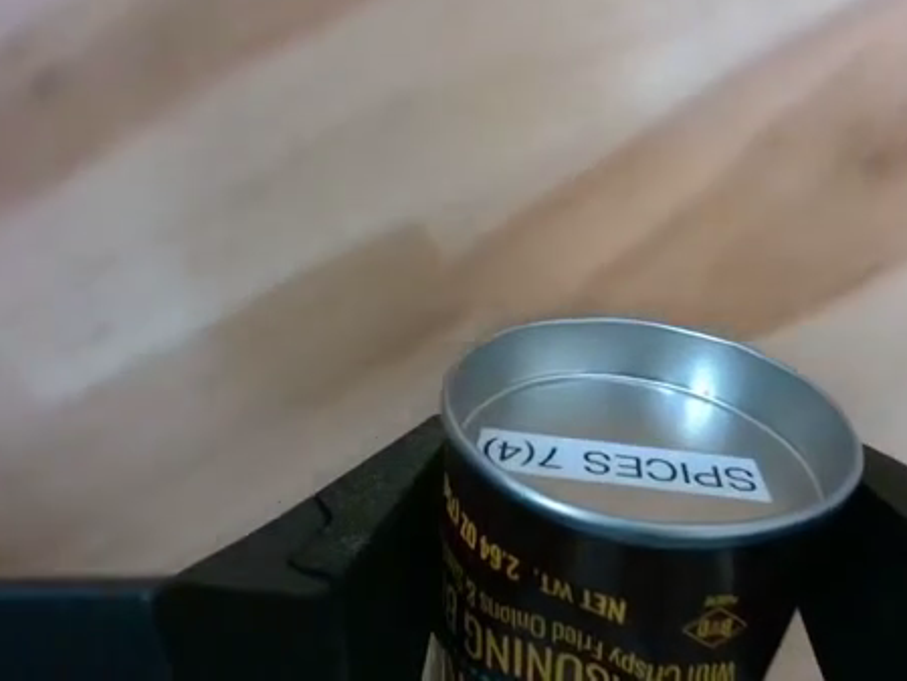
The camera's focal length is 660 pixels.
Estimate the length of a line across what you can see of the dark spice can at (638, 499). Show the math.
Real size ≈ 4.5 cm
Opposite edges: (443, 499), (843, 499)
Size in the image = 843 - 443 = 400 px
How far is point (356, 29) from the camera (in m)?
0.082
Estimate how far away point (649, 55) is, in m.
0.085
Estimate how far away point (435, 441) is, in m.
0.092
